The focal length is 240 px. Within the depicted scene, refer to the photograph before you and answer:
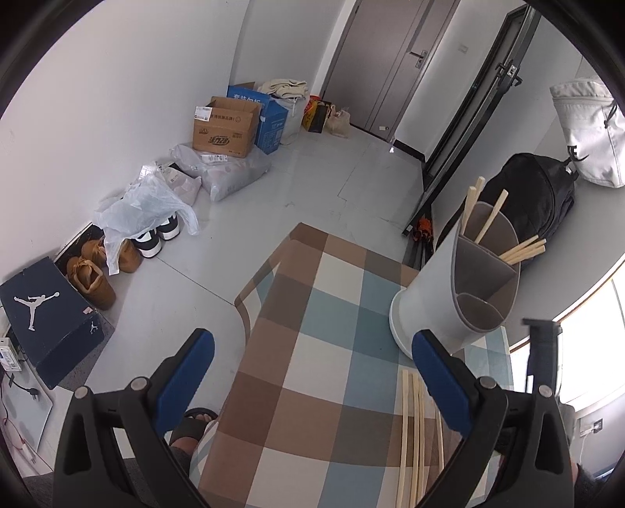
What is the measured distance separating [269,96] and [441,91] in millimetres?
1748

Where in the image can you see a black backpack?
(535, 203)

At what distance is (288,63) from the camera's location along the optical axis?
4.211 feet

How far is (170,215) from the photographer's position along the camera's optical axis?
67.5 cm

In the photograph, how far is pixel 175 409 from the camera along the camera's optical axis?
64 millimetres

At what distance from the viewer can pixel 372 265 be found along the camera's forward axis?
13.69 inches

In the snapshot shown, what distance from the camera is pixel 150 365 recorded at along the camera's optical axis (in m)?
0.502

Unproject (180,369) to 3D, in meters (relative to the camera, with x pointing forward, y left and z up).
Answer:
(0.074, 0.049, -0.038)

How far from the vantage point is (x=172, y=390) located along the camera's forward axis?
0.065 meters

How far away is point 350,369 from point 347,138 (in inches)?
79.49

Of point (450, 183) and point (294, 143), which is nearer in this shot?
point (450, 183)

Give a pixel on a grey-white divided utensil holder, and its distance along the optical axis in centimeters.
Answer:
[449,305], 19.5 centimeters

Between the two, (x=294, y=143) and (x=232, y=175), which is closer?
(x=232, y=175)

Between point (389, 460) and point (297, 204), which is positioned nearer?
point (389, 460)

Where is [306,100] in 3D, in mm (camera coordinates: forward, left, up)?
(1255, 35, 1043)

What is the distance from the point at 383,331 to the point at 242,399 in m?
0.183

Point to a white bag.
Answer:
[590,133]

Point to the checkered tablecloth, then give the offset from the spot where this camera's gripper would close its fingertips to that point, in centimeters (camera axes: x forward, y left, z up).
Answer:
(313,352), offset (10.9, -0.1, -5.5)

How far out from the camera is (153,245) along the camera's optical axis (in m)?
0.657

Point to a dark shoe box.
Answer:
[51,317]

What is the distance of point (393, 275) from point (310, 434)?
251mm

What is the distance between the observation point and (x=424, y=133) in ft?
6.359
